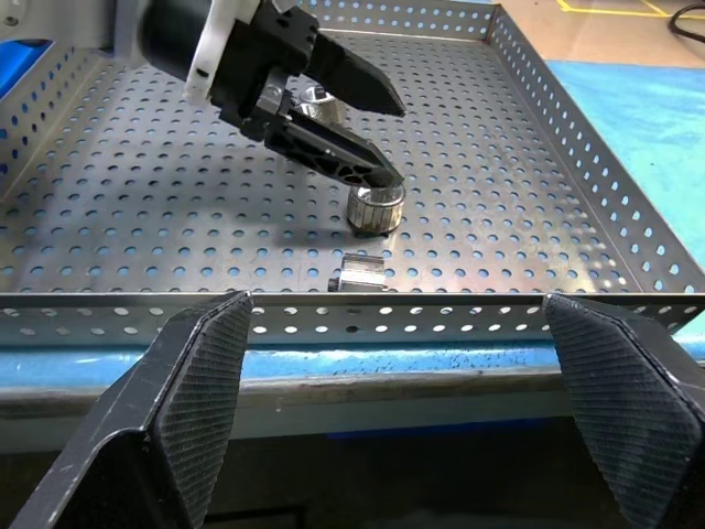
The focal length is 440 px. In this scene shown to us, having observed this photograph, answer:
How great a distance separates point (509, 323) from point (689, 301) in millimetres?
81

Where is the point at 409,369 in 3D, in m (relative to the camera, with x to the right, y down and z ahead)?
(0.030, 0.049, 0.211)

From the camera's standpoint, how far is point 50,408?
194mm

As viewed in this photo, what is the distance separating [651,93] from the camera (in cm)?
42.8

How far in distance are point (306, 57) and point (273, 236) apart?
0.10m

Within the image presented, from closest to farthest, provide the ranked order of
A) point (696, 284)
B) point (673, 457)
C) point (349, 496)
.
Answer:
1. point (673, 457)
2. point (696, 284)
3. point (349, 496)

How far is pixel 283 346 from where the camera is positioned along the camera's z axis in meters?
0.21

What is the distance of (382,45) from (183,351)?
0.44 metres

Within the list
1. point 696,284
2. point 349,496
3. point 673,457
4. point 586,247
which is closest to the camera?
point 673,457

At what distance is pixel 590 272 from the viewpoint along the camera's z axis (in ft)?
0.86

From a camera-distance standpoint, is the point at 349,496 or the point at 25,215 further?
the point at 349,496

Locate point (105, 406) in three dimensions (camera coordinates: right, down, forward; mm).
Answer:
(-34, 20, 61)

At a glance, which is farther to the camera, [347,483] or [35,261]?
[347,483]

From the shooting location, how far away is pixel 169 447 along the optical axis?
0.201 feet

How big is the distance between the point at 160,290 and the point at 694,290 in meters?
0.28

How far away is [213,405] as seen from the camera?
0.08 m

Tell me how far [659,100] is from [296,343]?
1.446 ft

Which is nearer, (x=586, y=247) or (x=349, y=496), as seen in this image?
(x=586, y=247)

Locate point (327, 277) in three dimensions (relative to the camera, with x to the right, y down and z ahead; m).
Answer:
(-0.011, 0.005, 0.244)

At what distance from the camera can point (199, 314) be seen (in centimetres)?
8.2

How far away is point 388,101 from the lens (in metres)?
0.28

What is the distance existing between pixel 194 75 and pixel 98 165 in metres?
0.12

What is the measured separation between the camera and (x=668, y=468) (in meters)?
0.06
